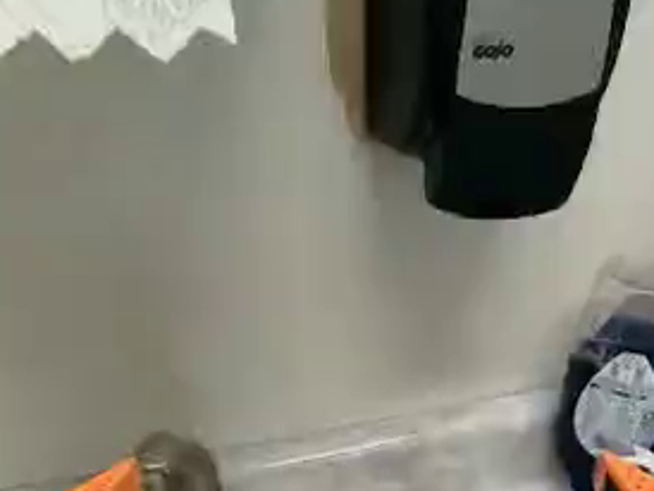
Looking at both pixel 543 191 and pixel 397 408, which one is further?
pixel 397 408

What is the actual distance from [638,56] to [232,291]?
321mm

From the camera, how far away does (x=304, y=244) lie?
404mm

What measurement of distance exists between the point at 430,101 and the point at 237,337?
22.1cm

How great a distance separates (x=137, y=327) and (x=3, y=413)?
115 mm

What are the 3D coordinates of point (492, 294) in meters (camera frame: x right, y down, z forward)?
(0.135, 0.040, 0.455)

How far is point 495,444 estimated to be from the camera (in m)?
0.487

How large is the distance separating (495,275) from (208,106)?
245 millimetres

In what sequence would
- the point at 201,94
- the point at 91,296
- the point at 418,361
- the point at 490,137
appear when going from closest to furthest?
the point at 490,137, the point at 201,94, the point at 91,296, the point at 418,361

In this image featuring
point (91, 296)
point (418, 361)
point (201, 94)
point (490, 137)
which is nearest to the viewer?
point (490, 137)

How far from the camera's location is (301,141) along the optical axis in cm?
37.7

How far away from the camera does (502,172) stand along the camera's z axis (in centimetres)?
30.5

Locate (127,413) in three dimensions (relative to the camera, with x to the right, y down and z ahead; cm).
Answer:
(-15.0, 12.8, 42.5)

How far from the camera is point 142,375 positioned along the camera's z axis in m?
0.416

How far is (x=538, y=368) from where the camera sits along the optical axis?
1.630 feet

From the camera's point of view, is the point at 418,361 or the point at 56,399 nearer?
the point at 56,399

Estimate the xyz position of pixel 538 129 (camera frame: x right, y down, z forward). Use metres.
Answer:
(0.109, -0.058, 0.299)

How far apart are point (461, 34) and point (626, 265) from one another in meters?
0.246

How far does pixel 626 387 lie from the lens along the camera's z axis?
1.346ft

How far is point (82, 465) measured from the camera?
17.11 inches

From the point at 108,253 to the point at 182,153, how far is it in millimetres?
81

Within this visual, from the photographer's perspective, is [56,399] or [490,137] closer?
[490,137]

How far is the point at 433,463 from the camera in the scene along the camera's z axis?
47.9 cm
